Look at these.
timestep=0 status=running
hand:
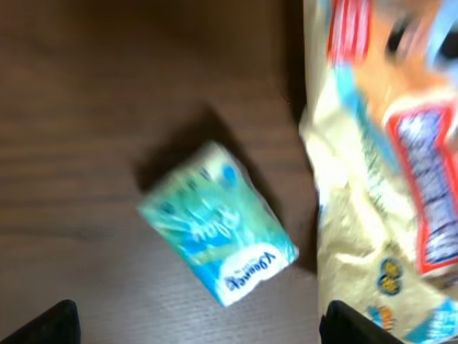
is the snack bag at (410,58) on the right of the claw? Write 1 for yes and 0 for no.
1
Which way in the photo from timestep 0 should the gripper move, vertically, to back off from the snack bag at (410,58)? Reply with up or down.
down
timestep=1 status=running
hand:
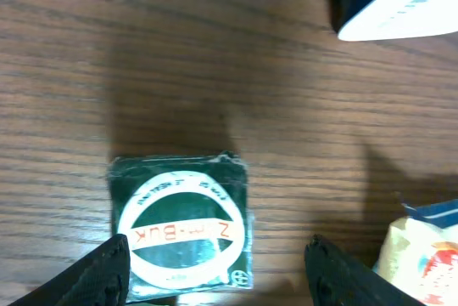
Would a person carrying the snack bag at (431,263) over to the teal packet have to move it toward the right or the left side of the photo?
left
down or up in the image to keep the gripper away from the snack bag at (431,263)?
up
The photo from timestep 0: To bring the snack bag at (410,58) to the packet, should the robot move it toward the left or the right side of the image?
left
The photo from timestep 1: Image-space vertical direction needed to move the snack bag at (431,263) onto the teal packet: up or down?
up
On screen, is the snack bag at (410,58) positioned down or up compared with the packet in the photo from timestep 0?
up
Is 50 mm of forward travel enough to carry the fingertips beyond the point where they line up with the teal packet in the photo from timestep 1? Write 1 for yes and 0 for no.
1
